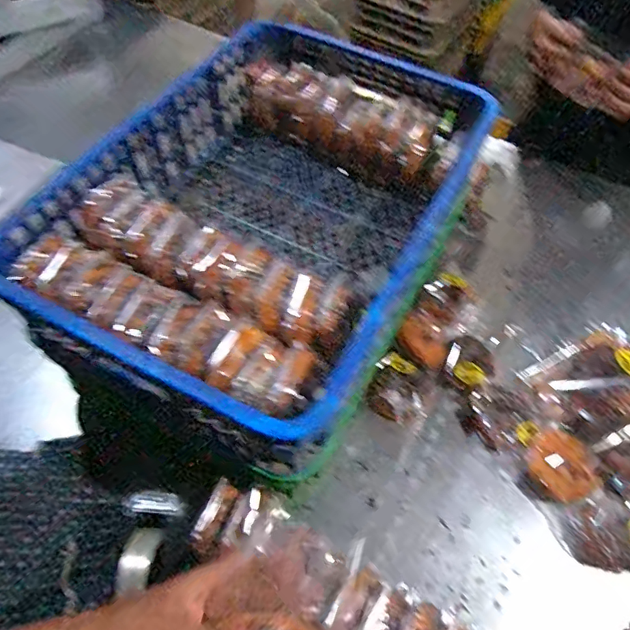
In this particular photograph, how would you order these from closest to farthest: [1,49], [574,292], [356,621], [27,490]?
[356,621] → [27,490] → [574,292] → [1,49]

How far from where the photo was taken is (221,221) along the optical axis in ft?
2.393

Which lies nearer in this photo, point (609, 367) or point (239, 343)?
point (239, 343)

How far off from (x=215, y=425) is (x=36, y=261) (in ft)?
0.867

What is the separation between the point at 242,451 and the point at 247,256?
22.4 centimetres

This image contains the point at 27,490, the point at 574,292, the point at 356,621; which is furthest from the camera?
the point at 574,292

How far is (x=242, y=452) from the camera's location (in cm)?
55.4

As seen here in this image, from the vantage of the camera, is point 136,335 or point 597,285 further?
point 597,285

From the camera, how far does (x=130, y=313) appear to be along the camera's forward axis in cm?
55.7

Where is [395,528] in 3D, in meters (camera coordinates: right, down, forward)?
(0.103, 0.271, 0.638)

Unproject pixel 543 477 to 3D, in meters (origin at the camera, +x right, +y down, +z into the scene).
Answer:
(0.310, 0.221, 0.675)

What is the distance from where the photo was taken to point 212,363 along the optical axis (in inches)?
20.52

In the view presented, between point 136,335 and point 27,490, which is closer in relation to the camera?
point 136,335

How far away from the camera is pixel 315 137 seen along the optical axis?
0.807 meters

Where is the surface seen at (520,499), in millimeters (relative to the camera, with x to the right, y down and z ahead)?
(278, 249, 671)

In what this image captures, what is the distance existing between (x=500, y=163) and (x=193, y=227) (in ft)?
2.285

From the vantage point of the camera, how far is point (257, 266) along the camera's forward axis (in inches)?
23.55

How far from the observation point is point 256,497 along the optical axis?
0.585 meters

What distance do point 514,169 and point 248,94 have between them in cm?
56.0

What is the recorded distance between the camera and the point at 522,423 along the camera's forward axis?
696 mm

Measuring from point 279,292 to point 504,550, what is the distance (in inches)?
17.31

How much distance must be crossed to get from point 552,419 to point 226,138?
2.106 ft

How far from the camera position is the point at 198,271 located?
1.926ft
